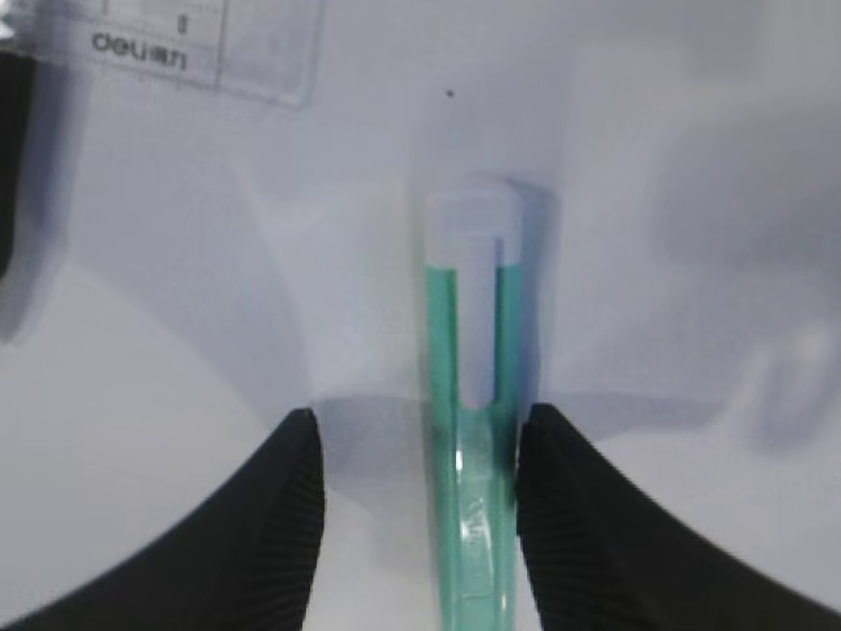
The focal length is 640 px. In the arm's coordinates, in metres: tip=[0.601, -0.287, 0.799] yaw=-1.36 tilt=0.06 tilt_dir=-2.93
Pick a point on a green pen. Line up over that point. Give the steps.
Green pen: at (473, 396)
Going straight down, the gripper lands at: (416, 415)
Gap right in the image ≈ 0.010 m
Gap up in the image ≈ 0.011 m
Image right, in the arm's axes = (cos(yaw), sin(yaw)) = (cos(-1.36), sin(-1.36)) = (0.209, -0.978)
Image up, in the arm's axes = (-sin(yaw), cos(yaw)) = (0.978, 0.209)
Move = gap right × image right + gap up × image up = 0.010 × (0.209, -0.978) + 0.011 × (0.978, 0.209) = (0.013, -0.007) m
New position = tip + move = (0.601, -0.287) + (0.013, -0.007) = (0.614, -0.294) m
Distance to move = √(0.013² + (-0.007)²) = 0.015 m
Lined up before moving (within 0.02 m)? 0.015 < 0.02, so yes
